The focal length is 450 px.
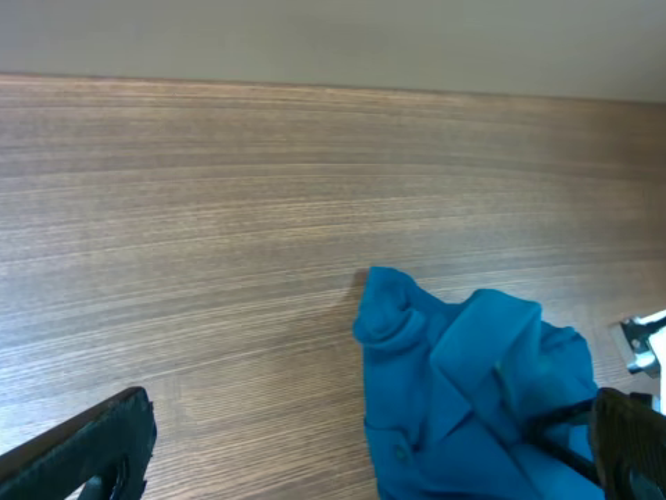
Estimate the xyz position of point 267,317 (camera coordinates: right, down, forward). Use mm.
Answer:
(-57, 60, 406)

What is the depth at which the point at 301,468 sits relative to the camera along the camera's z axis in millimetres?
371

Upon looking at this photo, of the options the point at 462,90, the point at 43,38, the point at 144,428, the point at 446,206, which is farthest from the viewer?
the point at 462,90

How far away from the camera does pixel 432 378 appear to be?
1.227 ft

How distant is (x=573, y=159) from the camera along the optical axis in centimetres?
57.7

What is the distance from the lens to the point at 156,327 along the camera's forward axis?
38.2 centimetres

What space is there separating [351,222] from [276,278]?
0.317 feet

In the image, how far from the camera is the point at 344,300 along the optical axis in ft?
1.41

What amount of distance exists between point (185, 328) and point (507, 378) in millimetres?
270

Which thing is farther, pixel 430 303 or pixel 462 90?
pixel 462 90

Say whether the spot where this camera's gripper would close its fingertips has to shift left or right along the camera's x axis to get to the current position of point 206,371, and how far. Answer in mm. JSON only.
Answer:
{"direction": "left", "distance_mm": 111}

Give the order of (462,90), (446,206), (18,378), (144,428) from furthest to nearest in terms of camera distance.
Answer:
(462,90) → (446,206) → (18,378) → (144,428)

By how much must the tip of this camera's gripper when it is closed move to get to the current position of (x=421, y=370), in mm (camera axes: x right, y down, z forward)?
(68, 70, 288)

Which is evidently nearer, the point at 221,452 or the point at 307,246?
the point at 221,452

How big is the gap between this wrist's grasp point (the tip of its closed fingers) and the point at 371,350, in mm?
304

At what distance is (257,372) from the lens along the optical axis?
38.9 centimetres

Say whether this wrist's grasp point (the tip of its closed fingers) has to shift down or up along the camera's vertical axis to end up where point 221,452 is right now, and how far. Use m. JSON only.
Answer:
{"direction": "down", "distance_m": 0.125}

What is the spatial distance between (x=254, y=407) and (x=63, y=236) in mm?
210

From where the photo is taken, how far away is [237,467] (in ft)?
1.19

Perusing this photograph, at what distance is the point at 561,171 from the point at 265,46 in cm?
39.5

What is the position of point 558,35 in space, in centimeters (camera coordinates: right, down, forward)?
(25.2, -24.0, 47.9)

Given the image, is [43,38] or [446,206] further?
[446,206]

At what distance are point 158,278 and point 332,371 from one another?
0.17 metres

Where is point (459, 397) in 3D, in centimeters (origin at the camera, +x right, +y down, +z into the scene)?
(10.5, 12.2, 36.2)

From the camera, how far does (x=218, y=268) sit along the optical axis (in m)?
0.41

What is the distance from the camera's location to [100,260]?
389mm

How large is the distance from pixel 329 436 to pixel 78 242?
26.4 centimetres
